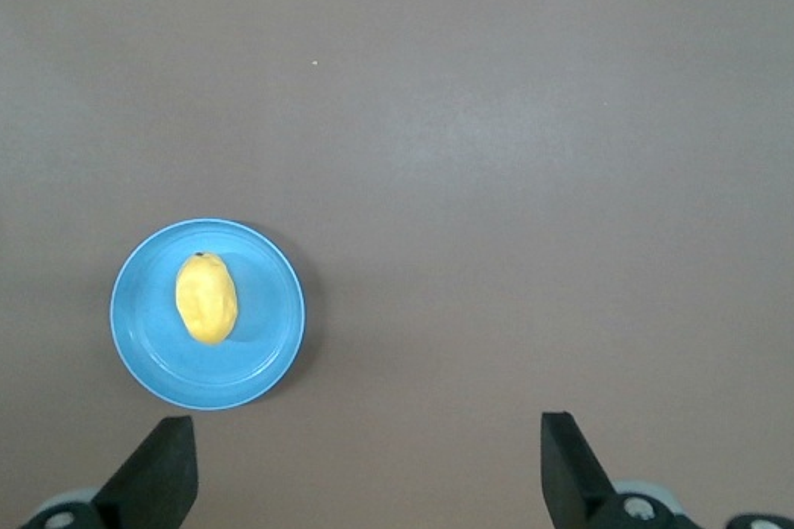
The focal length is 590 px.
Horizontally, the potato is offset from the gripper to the left.
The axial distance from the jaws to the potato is 15.5 in.
